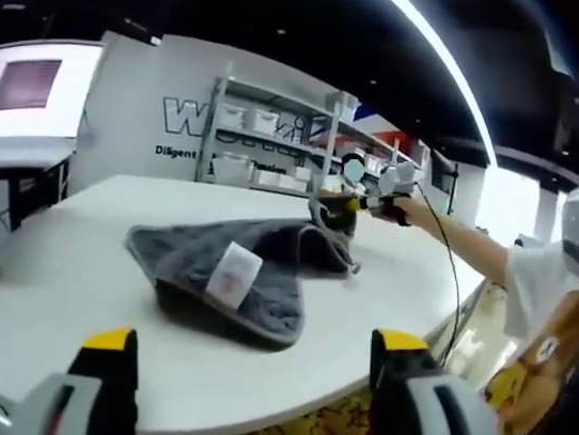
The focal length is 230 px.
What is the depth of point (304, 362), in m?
0.161
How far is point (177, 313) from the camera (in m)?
0.188
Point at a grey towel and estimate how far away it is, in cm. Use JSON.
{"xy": [180, 257], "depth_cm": 21.4}
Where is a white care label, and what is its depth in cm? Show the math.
Location: (234, 275)
Edges: (219, 300), (248, 251)
Span in pixels = √((248 - 219)² + (300 - 251)²) = 57 px
Physical span ≈ 4.6 cm
Depth = focal length × physical span / span in pixels = 230 × 4.6 / 57 = 18.6 cm
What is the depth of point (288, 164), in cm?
322.5
